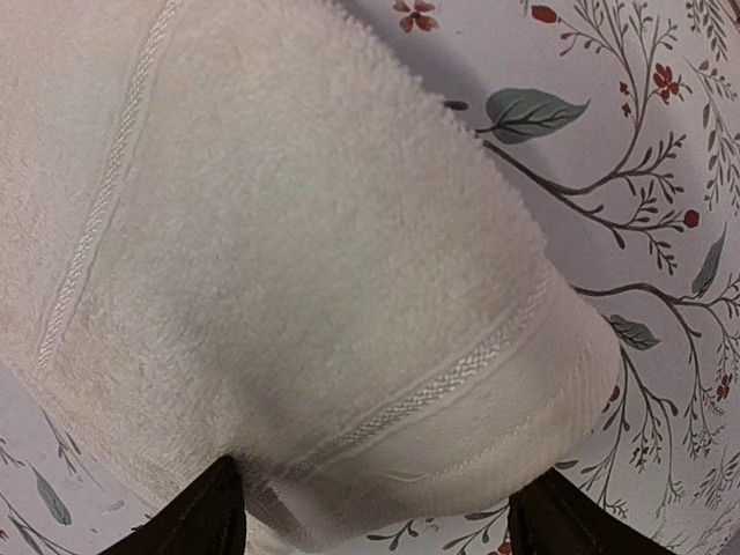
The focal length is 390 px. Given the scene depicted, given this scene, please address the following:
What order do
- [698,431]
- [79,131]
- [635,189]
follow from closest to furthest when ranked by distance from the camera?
[79,131] → [635,189] → [698,431]

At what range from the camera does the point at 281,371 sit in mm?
86

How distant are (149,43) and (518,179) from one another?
9.4cm

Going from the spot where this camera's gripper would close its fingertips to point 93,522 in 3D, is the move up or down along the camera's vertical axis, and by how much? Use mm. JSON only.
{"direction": "down", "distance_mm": 32}

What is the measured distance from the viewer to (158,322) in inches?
3.16

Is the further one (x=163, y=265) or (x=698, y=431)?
(x=698, y=431)

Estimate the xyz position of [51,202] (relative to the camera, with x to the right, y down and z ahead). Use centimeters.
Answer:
(-7.7, -1.7, 7.2)

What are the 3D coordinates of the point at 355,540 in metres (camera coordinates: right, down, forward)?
(-0.005, 0.086, 0.108)

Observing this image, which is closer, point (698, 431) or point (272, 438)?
point (272, 438)

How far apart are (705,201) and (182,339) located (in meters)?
0.17

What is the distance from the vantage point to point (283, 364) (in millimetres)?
86

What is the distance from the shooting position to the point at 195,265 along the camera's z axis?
0.08 m

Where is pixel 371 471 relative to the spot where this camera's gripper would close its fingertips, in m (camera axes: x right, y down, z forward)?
(-0.001, 0.000, 0.004)

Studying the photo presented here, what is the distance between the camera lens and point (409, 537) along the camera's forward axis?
111 millimetres

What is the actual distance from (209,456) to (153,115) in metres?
0.08

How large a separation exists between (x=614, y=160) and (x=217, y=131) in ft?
0.34

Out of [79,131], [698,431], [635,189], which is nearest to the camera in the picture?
[79,131]

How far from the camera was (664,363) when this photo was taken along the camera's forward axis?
115 millimetres

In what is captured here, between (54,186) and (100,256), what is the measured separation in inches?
0.85

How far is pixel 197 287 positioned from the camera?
0.08 m

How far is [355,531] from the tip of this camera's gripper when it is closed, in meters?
0.03

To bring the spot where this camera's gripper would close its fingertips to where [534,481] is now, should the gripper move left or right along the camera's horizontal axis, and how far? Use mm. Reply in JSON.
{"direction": "right", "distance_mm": 37}

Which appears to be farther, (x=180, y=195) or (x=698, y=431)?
(x=698, y=431)

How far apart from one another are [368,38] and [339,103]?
0.064ft

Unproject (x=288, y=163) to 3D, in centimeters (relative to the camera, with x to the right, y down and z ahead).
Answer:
(-1.7, -2.3, 7.8)

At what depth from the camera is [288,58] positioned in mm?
73

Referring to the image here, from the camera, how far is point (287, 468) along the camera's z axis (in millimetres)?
94
